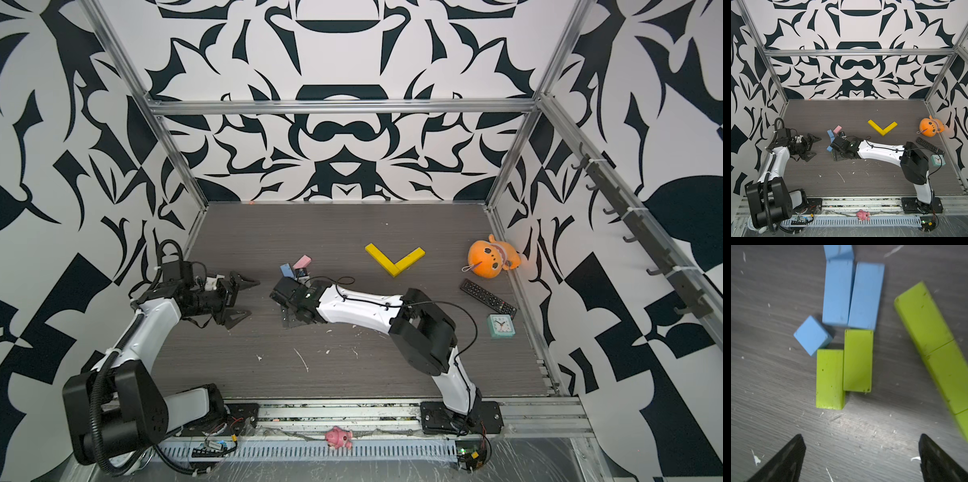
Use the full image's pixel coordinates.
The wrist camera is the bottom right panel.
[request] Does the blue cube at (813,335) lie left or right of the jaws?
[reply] Left, judging by the image.
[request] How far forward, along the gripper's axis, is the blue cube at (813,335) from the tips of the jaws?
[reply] Close to 0.079 m.
